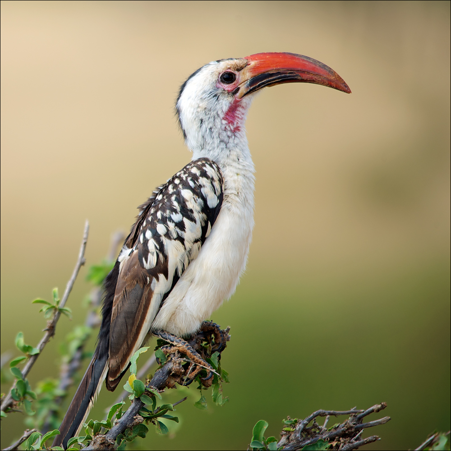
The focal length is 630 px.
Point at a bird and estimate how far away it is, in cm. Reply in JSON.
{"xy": [188, 222], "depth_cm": 48.6}
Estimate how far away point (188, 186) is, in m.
0.49
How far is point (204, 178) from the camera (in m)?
0.49
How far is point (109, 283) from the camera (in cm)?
52.4
